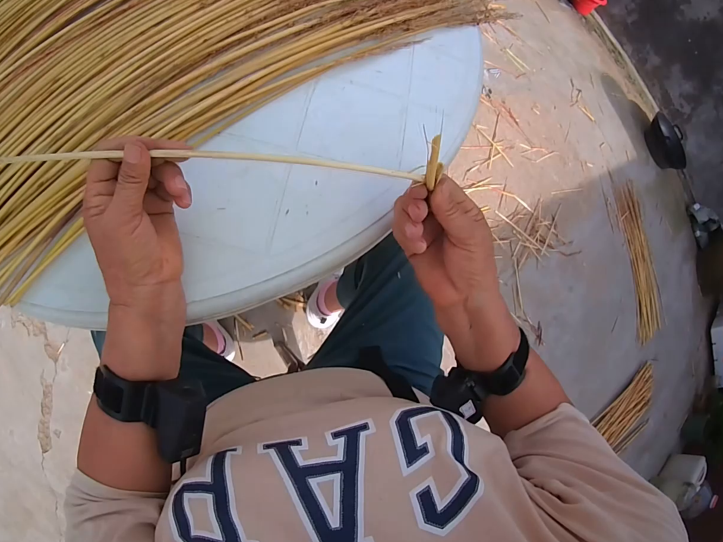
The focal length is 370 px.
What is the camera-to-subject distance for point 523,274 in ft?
4.068

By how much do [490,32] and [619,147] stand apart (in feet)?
3.304

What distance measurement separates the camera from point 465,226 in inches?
10.57

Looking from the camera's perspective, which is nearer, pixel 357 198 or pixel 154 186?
pixel 154 186

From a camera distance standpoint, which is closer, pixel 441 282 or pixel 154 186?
pixel 154 186

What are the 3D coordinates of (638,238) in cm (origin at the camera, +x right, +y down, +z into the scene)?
(143.9, -13.2, 148.0)

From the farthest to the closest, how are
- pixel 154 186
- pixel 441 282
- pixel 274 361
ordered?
pixel 274 361 > pixel 441 282 > pixel 154 186

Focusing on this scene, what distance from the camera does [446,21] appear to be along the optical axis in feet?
1.275

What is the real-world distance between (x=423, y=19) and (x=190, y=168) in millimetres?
334

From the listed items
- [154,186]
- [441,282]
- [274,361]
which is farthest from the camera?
[274,361]

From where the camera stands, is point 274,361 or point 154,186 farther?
point 274,361

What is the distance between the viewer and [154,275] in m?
0.214

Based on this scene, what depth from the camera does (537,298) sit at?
1.234 meters

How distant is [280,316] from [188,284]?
0.713 meters

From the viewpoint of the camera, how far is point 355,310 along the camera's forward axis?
535 mm

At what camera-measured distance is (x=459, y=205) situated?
11.07 inches

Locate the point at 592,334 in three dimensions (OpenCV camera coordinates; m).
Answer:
(0.962, 0.276, 1.280)

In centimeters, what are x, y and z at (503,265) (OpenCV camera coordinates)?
(49.7, -1.5, 121.3)

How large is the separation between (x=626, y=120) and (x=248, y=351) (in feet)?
8.341

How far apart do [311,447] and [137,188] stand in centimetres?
21.1

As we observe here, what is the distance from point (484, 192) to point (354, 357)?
961mm

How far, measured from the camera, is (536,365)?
32.7 cm

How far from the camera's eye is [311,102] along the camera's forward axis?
1.068 feet
